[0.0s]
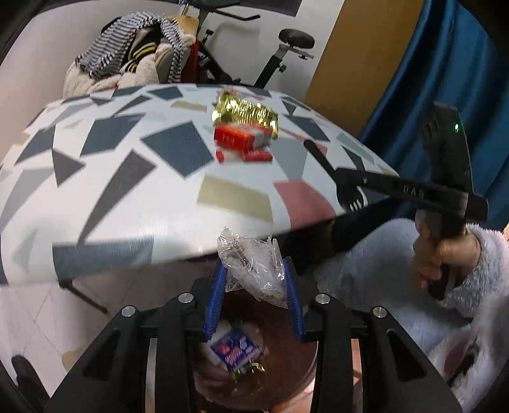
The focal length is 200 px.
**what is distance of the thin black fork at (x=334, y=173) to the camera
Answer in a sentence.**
From the lens, the thin black fork at (x=334, y=173) is about 20.5 cm away.

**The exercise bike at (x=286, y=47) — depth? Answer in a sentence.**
Measured from the camera, the exercise bike at (x=286, y=47) is 78.6 cm away.

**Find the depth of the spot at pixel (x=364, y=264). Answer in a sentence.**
In this image, the depth of the spot at pixel (x=364, y=264) is roughly 31.5 cm.

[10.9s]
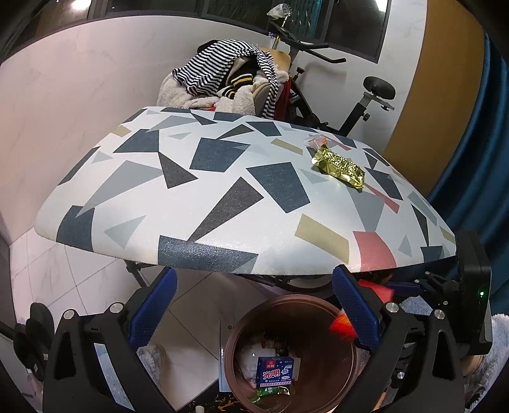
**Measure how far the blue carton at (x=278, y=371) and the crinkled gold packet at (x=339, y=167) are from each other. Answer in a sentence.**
The distance separating the blue carton at (x=278, y=371) and the crinkled gold packet at (x=339, y=167) is roughly 50.9 cm.

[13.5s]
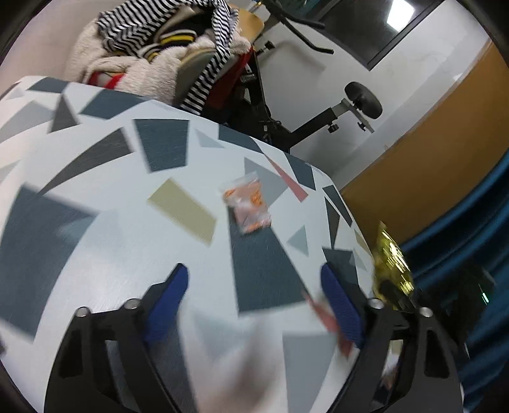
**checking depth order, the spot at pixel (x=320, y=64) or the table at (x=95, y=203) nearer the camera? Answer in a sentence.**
Of the spot at pixel (x=320, y=64) and the table at (x=95, y=203), nearest the camera position is the table at (x=95, y=203).

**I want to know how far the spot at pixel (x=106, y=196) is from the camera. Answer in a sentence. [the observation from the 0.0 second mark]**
From the lens, the spot at pixel (x=106, y=196) is about 17.5 cm away.

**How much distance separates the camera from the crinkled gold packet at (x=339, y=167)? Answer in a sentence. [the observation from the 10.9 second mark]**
The crinkled gold packet at (x=339, y=167) lies at roughly 39.9 cm from the camera.

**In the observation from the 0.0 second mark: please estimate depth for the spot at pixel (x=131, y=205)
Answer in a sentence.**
The distance between the camera and the spot at pixel (x=131, y=205) comes out to 17.9 cm.

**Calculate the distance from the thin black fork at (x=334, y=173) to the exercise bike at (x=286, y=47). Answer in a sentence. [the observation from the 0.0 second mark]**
The exercise bike at (x=286, y=47) lies at a distance from the thin black fork at (x=334, y=173) of about 104.0 cm.

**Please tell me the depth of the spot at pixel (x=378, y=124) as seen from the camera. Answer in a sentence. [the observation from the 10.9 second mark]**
The estimated depth of the spot at pixel (x=378, y=124) from the camera is 106.5 cm.

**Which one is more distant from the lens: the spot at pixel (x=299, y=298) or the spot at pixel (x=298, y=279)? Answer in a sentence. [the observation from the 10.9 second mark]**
Of the pair the spot at pixel (x=299, y=298) and the spot at pixel (x=298, y=279), the one farther out is the spot at pixel (x=298, y=279).

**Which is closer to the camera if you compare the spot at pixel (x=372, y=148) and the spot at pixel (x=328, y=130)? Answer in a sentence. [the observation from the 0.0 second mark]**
Weighing the spot at pixel (x=372, y=148) against the spot at pixel (x=328, y=130) for camera distance, the nearer is the spot at pixel (x=328, y=130).

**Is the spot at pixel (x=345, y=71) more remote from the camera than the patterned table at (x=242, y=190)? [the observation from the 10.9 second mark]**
yes

